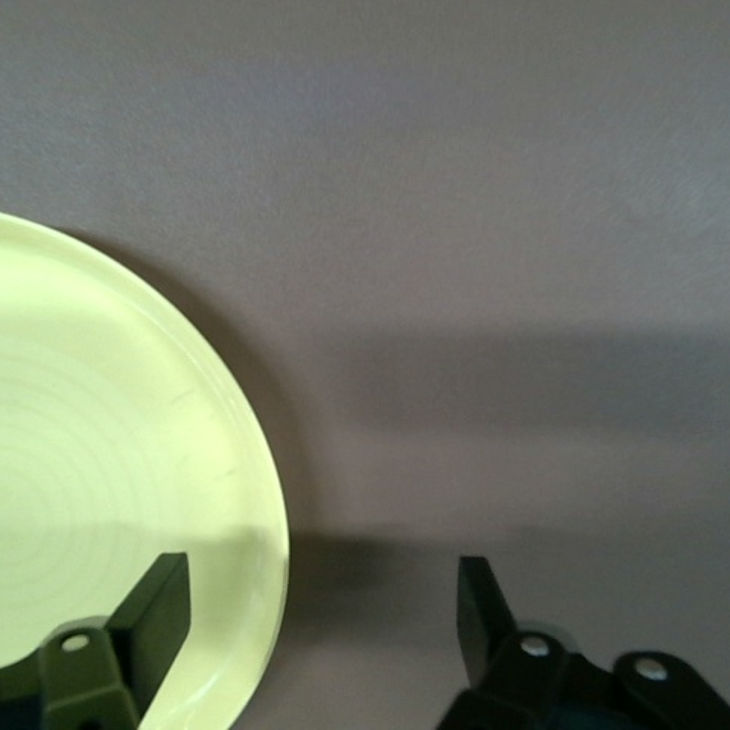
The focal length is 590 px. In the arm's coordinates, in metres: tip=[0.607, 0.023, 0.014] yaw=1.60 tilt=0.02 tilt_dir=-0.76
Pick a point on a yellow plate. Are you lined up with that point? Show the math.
Yellow plate: pixel (29, 457)
Spot straight below the gripper: (331, 559)
Offset right in the picture ≈ -0.086 m
Offset up in the picture ≈ 0.035 m
Picture right, in the arm's axes = (cos(yaw), sin(yaw)) = (cos(1.60), sin(1.60)) = (-0.029, 1.000)
Picture up, in the arm's axes = (-sin(yaw), cos(yaw)) = (-1.000, -0.029)
Move = offset right × picture right + offset up × picture up = -0.086 × (-0.029, 1.000) + 0.035 × (-1.000, -0.029) = (-0.033, -0.087) m
Goal = tip + move = (0.607, 0.023) + (-0.033, -0.087) = (0.574, -0.064) m
Distance to move = √((-0.033)² + (-0.087)²) = 0.093 m
Lined up (within 0.02 m)? 0.093 ≥ 0.02, so no
